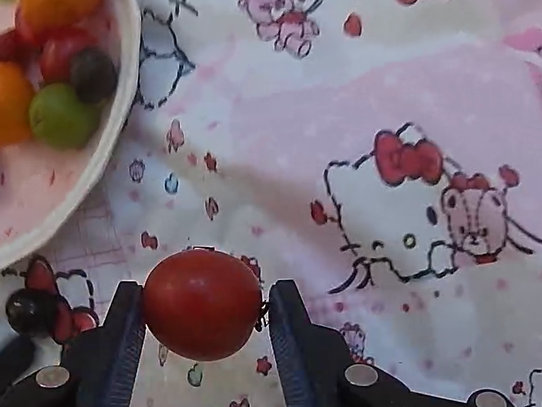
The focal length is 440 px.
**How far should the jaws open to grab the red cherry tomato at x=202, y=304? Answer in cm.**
3.2 centimetres

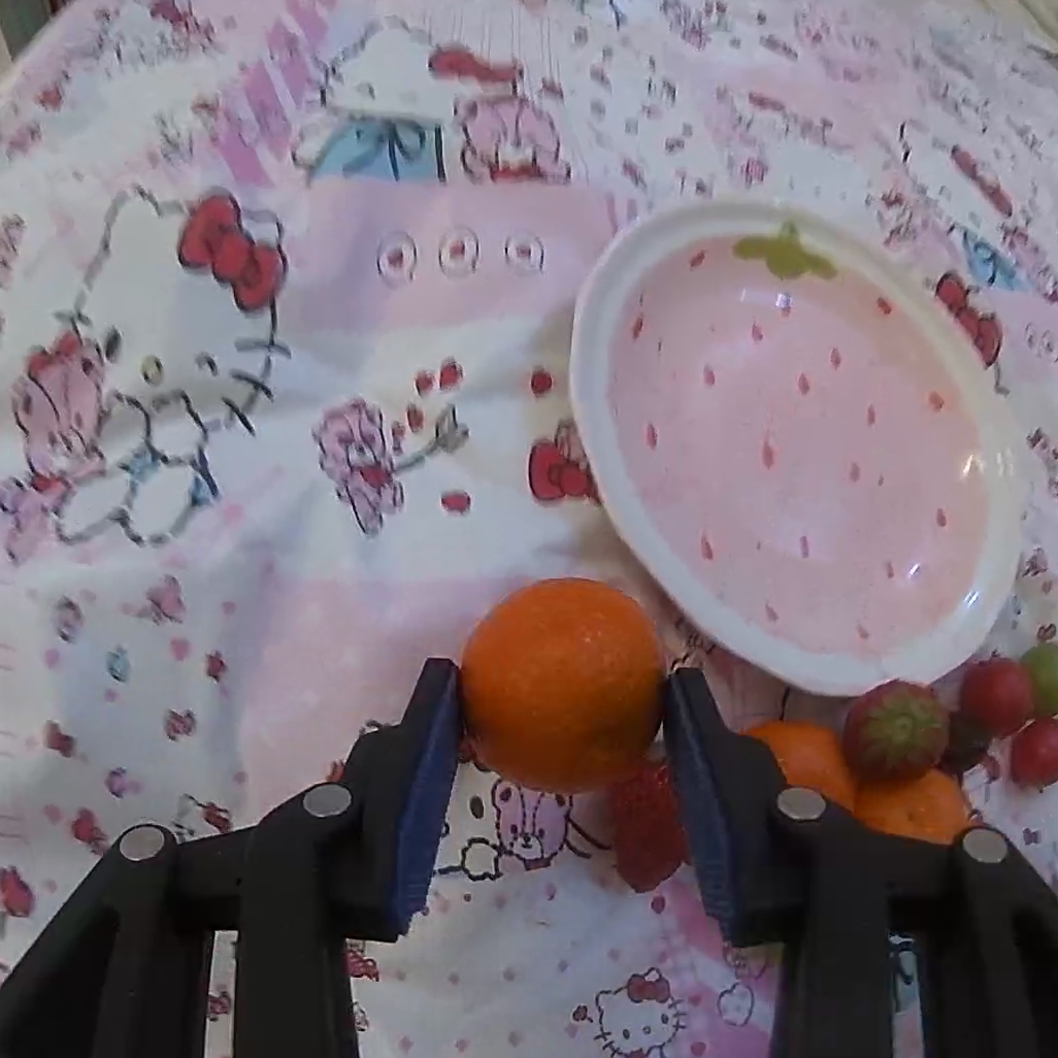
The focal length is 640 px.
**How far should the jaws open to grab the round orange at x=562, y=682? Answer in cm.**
3.6 centimetres

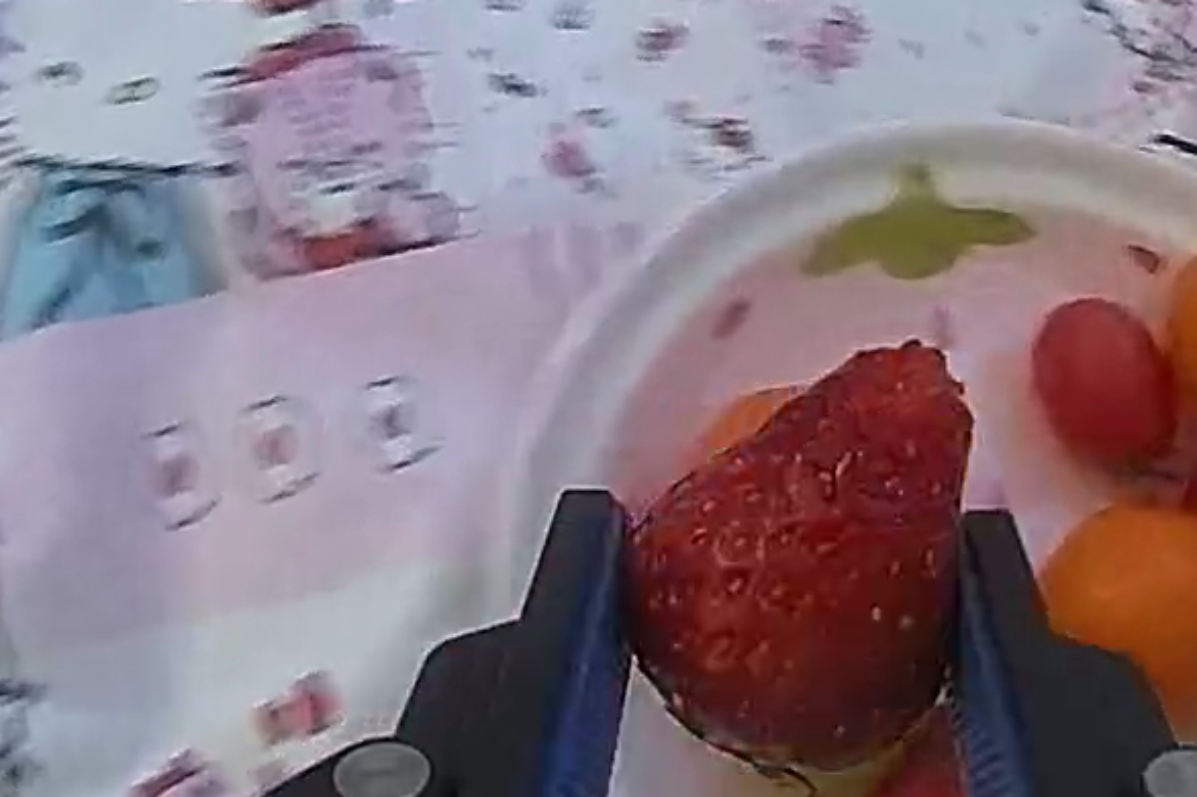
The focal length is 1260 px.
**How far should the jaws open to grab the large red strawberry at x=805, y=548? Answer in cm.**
2.9 centimetres

